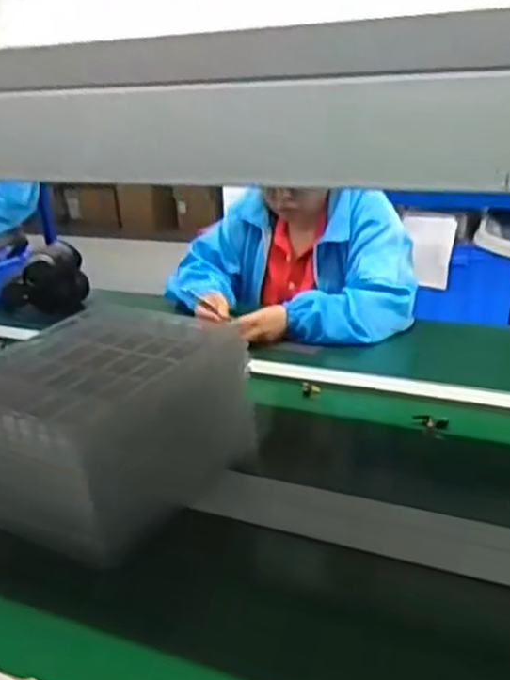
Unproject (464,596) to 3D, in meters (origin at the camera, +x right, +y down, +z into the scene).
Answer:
(0.265, 0.327, 0.865)

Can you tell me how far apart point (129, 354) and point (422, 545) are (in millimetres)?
429

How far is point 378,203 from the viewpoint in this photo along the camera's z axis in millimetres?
1375

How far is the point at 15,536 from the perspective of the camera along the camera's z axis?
2.449 ft

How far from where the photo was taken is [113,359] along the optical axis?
80.3cm

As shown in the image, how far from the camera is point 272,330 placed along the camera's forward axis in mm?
1265

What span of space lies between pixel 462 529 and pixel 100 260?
3.012 feet

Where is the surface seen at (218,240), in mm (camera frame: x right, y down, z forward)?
(-74, -182, 1489)

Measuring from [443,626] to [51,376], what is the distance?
569 millimetres

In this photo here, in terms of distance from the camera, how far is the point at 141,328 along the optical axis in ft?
2.93

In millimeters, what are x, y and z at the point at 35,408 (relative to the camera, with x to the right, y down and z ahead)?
(-230, 76, 743)

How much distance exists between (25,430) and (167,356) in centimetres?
19.4

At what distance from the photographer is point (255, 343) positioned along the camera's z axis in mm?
1268

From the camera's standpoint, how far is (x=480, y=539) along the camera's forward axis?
2.856 ft

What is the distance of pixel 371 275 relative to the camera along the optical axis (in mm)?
1302

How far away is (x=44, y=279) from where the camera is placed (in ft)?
4.66

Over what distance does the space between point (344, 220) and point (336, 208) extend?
0.088 ft

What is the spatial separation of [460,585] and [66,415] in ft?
1.75
